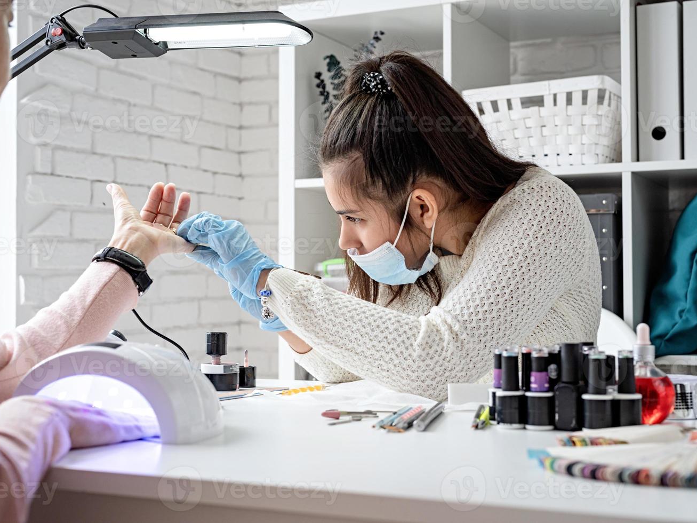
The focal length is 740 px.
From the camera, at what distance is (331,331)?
44.7 inches

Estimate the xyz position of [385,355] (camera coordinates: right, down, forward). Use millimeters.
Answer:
(56, 140, 1110)

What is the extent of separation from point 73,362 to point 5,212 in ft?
4.71

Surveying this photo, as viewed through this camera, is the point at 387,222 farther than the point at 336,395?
Yes

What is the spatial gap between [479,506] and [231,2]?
2653mm

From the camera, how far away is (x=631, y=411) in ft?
2.47

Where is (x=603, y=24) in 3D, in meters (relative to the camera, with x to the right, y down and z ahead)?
(0.71, -0.65, 2.05)

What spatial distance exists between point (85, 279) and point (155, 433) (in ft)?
1.05

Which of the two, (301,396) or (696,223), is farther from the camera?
(696,223)

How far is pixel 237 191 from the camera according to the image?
2.86m

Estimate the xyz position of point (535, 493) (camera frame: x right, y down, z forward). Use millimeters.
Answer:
(138, 171, 546)

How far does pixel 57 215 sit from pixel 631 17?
1.59m

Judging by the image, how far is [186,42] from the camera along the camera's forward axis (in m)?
1.20

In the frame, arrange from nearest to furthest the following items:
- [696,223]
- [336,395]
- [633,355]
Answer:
[633,355] → [336,395] → [696,223]

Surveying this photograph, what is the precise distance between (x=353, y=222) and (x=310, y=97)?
88 centimetres

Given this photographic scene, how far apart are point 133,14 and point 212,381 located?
1.66 metres

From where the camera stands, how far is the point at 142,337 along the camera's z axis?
243cm

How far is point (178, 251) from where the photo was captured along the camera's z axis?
124cm

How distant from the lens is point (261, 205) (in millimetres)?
2848

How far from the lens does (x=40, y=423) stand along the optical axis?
65cm

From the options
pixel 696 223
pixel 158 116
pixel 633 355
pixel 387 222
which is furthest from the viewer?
pixel 158 116

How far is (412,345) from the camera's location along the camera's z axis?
43.7 inches
